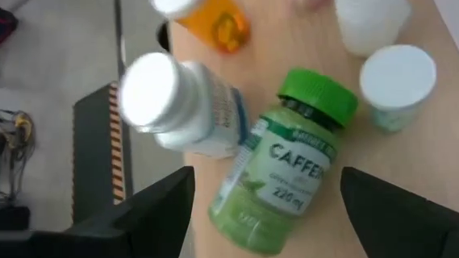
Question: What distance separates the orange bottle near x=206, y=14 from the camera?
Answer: 171 millimeters from the camera.

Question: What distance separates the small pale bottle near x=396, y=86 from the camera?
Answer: 101 millimeters from the camera.

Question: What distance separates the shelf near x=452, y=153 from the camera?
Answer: 138 millimeters from the camera.

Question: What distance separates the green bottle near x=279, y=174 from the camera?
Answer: 128 millimeters from the camera.

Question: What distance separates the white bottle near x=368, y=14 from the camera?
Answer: 126 millimeters from the camera.

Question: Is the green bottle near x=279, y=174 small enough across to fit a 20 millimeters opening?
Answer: No

